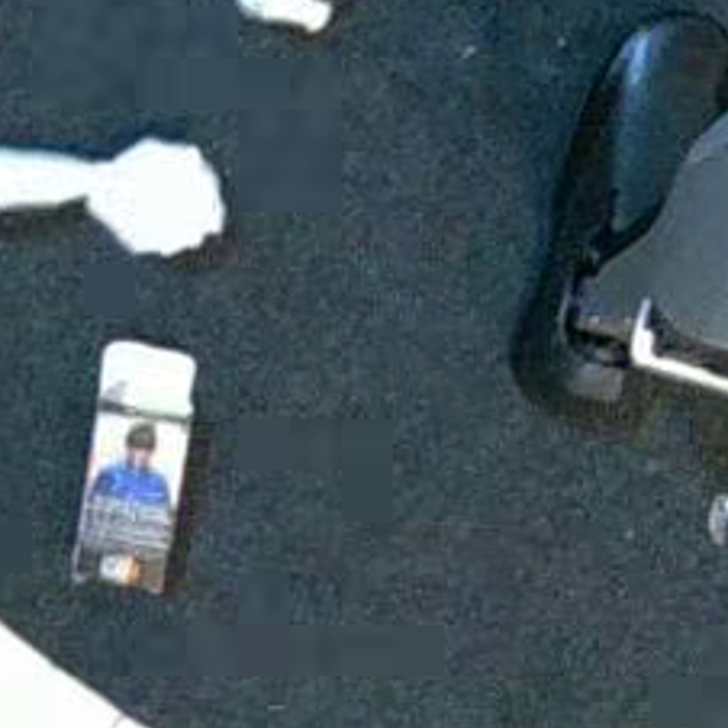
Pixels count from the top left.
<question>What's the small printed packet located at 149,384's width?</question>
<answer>About 4.8 centimetres, judging by the image.</answer>
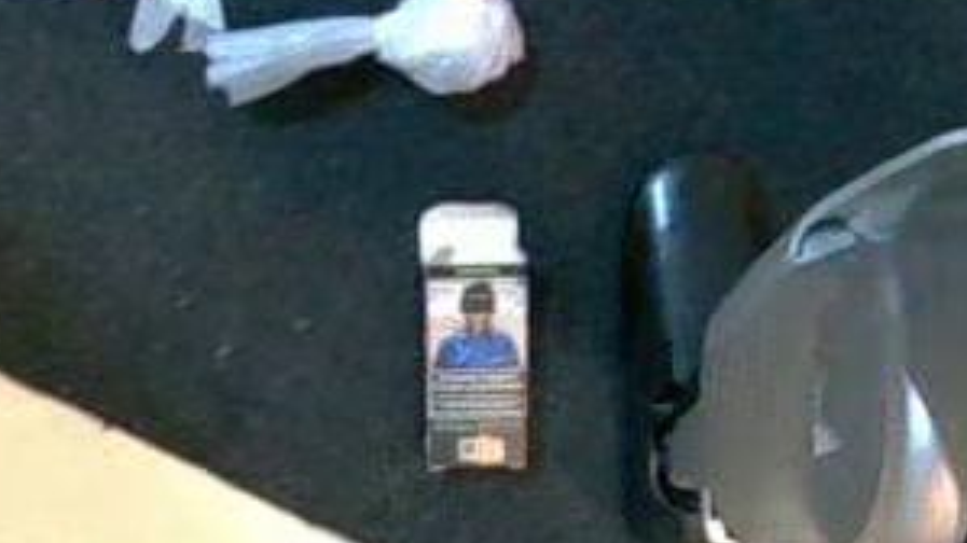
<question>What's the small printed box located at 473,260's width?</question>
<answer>About 4.8 centimetres, judging by the image.</answer>
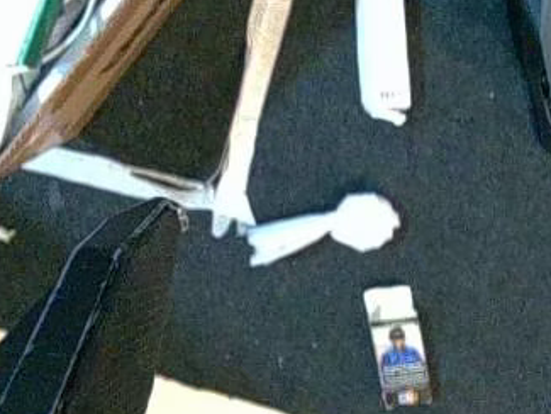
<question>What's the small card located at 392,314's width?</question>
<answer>About 4.7 centimetres, judging by the image.</answer>
